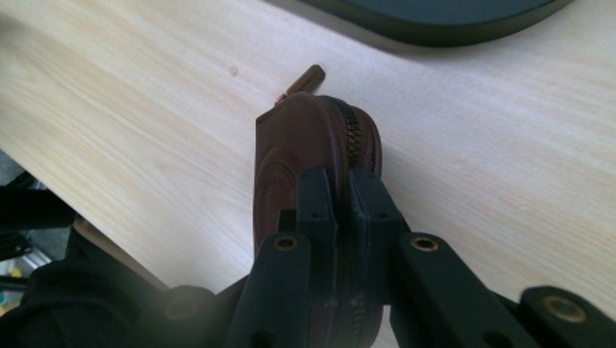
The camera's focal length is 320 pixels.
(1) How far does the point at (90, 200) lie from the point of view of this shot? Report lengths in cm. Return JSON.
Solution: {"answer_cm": 23.7}
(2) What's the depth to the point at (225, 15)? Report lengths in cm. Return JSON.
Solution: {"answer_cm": 18.9}
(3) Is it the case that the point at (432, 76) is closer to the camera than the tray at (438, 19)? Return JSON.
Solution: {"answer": false}
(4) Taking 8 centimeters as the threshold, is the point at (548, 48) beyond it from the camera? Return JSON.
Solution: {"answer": true}
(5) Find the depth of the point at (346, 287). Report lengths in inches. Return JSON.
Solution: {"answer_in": 3.1}
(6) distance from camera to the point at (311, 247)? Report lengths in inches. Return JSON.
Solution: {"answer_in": 2.9}
